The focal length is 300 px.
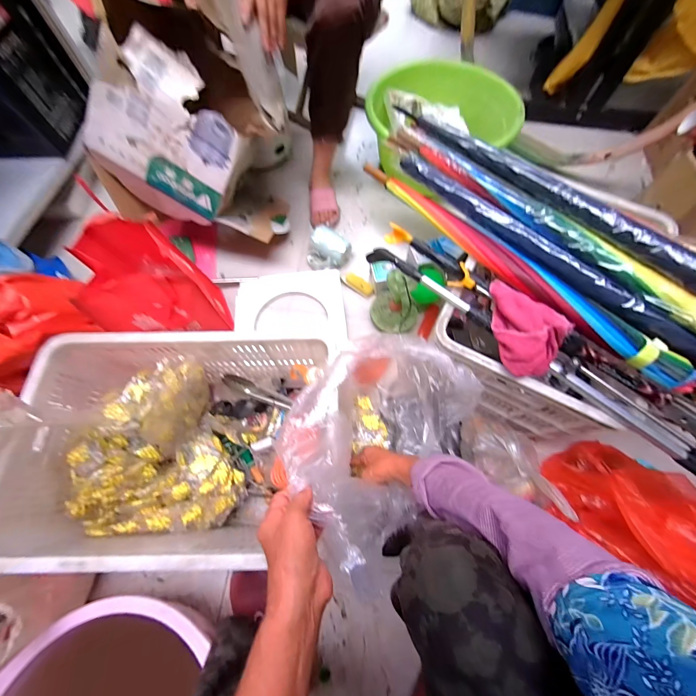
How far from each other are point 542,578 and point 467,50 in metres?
1.429

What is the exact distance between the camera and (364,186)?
3.486ft

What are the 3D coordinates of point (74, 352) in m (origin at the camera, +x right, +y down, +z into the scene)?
(-0.542, 0.010, 0.596)

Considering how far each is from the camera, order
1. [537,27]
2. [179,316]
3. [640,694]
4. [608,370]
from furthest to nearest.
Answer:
[537,27] > [179,316] > [608,370] > [640,694]

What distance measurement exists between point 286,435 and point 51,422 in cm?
45.7

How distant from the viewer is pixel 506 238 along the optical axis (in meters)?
0.600

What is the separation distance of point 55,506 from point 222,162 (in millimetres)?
763

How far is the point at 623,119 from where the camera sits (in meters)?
1.037

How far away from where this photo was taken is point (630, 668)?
0.176 metres

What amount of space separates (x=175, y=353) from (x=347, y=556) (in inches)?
19.21

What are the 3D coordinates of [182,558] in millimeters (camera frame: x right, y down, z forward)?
(-224, 285, 407)

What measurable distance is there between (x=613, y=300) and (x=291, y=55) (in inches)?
48.86

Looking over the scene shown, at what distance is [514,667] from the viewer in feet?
0.745

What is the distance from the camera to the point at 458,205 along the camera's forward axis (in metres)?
0.645

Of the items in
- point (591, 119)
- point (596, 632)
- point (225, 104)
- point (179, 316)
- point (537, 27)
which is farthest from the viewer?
point (537, 27)

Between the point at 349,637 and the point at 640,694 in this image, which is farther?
the point at 349,637

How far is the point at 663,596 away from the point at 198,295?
2.450 feet

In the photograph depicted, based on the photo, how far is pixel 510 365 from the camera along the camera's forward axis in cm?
50.3

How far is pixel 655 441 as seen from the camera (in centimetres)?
46.8

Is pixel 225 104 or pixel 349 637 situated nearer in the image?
pixel 349 637

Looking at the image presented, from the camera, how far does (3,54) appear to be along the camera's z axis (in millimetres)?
768

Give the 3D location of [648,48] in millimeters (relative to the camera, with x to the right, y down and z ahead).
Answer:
(890, -888, 890)

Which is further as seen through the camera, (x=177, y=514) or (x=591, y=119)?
(x=591, y=119)
